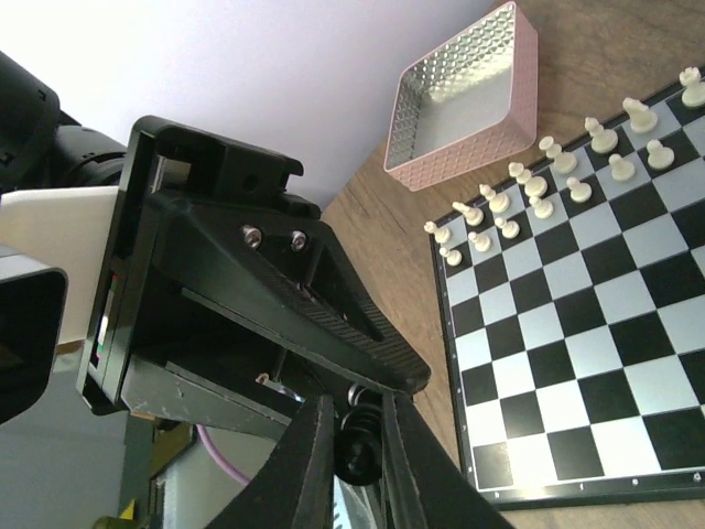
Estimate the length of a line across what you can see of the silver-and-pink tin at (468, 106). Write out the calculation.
True span ~ 20.0 cm
Endpoints: (385, 161), (538, 61)
Apparent span = sqrt((538 - 385)**2 + (161 - 61)**2) = 183 px
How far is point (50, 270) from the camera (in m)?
0.103
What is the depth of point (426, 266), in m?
0.484
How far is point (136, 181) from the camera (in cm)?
13.1
